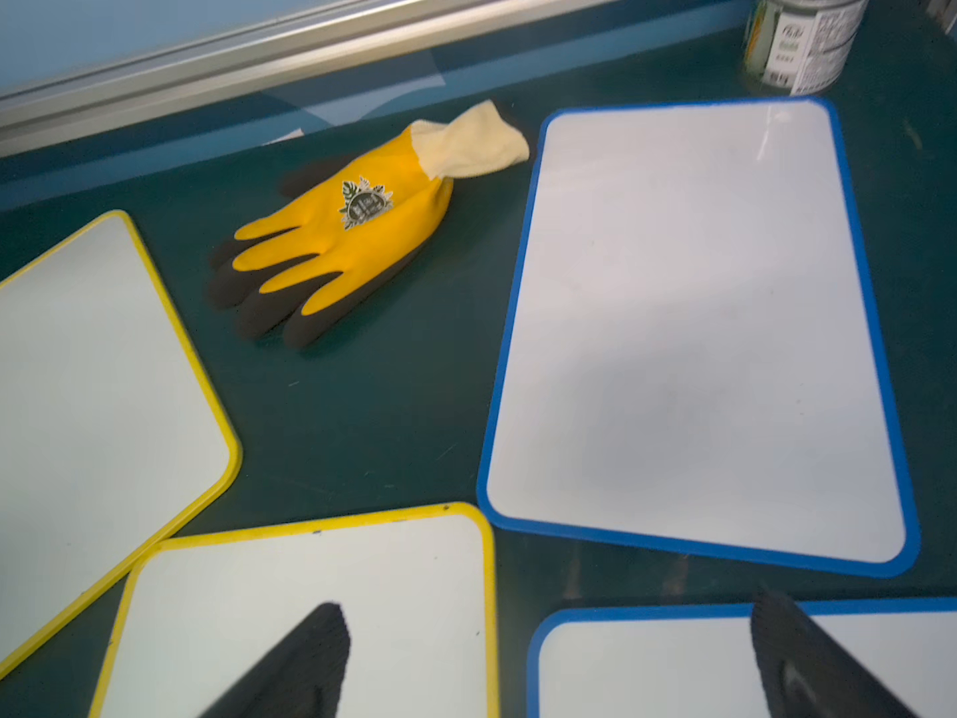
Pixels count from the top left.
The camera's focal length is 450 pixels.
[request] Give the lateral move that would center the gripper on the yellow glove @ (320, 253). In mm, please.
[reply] 159 to the left
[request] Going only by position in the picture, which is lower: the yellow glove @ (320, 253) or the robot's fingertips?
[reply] The robot's fingertips.
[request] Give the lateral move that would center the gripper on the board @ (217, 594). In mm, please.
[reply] 183 to the left
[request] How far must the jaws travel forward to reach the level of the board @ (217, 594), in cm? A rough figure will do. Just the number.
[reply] 11
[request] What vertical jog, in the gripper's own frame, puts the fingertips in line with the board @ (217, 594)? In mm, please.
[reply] 126 down
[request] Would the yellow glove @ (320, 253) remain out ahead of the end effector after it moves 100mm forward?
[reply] Yes.
